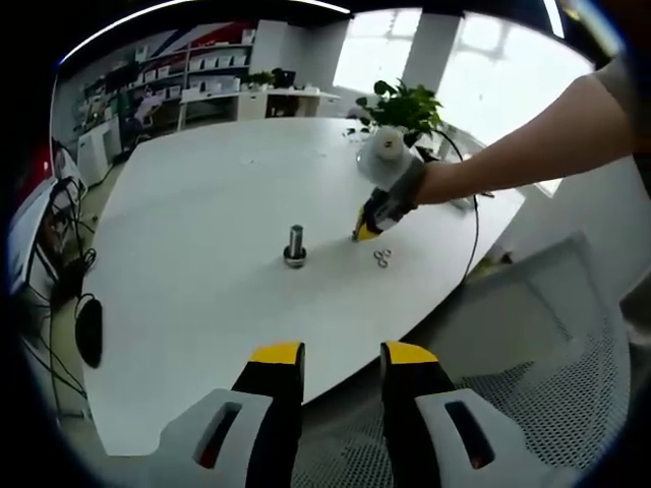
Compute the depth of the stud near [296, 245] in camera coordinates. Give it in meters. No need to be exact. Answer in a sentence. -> The distance between the lens and the stud near [296, 245] is 0.31m.
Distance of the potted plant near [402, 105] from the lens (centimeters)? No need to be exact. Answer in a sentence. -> The z-distance from the camera to the potted plant near [402, 105] is 81cm.
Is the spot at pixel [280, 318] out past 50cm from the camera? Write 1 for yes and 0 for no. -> 0
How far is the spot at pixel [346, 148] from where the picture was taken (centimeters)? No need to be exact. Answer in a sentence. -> From where the picture was taken, the spot at pixel [346, 148] is about 79cm away.
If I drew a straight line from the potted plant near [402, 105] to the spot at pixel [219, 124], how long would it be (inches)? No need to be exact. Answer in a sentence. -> The real-world distance between the potted plant near [402, 105] and the spot at pixel [219, 124] is approximately 36in.
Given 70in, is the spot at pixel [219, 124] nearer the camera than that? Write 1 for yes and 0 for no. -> 1
